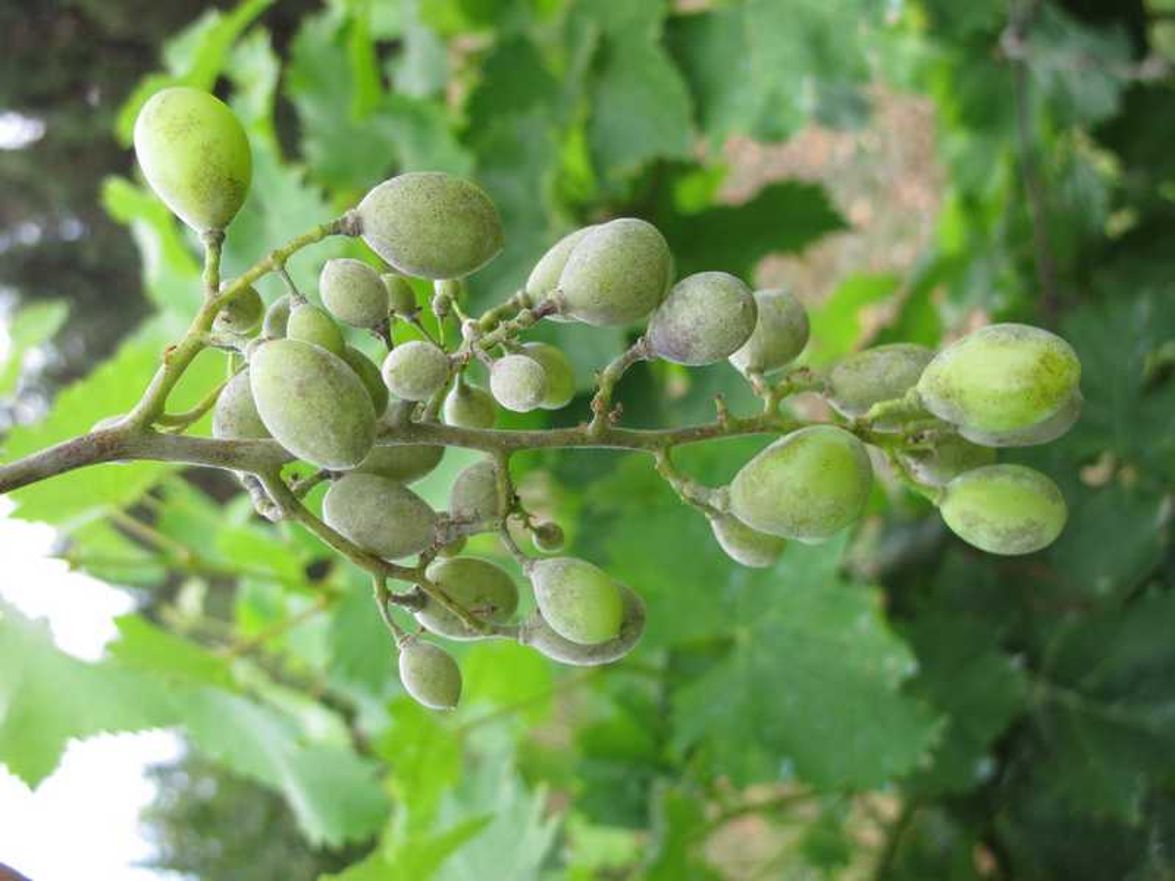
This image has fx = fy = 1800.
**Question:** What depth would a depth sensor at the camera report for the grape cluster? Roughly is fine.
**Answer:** 24 centimeters

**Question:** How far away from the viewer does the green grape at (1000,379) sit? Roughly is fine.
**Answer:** 23 centimeters

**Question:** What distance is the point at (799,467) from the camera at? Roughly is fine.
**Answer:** 23 centimeters

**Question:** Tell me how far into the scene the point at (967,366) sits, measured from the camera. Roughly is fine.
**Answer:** 23 centimeters

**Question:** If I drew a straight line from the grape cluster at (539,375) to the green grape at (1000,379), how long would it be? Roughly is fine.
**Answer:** 6 centimeters

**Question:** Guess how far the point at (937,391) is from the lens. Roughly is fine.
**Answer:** 23 centimeters

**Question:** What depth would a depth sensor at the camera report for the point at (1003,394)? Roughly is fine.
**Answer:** 23 centimeters

